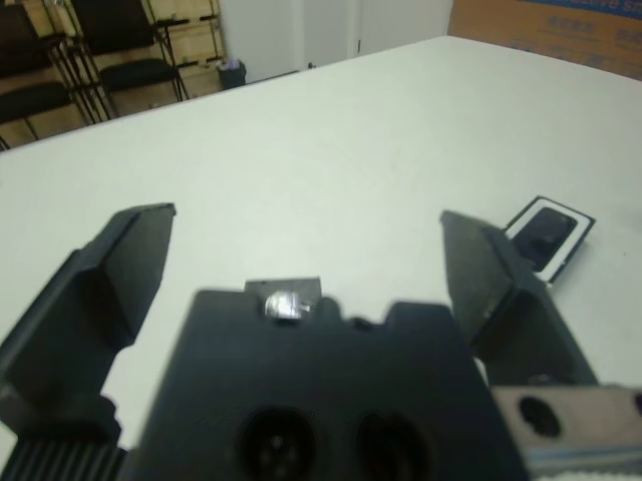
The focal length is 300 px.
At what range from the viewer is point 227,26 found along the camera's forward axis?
2.16 metres

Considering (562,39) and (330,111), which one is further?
(562,39)

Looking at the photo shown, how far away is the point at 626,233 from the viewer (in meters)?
0.26

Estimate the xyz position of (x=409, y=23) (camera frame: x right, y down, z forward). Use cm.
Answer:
(75.3, -155.0, 208.2)

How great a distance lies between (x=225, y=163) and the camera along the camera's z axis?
378 mm

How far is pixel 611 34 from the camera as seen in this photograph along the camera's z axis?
1.23 metres

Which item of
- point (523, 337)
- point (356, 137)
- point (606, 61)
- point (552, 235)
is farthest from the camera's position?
point (606, 61)

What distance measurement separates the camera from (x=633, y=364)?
7.13 inches

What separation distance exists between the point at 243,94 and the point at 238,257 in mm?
422

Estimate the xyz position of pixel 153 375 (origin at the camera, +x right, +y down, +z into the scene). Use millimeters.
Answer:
(-95, 85, 188)

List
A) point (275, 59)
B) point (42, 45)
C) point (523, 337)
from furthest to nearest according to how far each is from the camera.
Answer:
1. point (275, 59)
2. point (42, 45)
3. point (523, 337)

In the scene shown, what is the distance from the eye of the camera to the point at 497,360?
2.83 inches

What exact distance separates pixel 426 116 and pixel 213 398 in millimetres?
513

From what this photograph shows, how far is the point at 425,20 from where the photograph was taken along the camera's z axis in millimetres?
1966

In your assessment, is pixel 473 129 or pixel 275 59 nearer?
pixel 473 129

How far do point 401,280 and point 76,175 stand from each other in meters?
0.40

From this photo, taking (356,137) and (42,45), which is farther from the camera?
(42,45)

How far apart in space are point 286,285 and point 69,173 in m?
0.35

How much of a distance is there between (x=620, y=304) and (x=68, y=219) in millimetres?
493

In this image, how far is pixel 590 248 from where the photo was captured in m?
0.25

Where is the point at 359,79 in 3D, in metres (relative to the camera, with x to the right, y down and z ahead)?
(0.114, -0.331, 0.601)

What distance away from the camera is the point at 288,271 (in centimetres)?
24.7

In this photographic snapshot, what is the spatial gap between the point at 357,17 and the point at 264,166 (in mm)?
2803
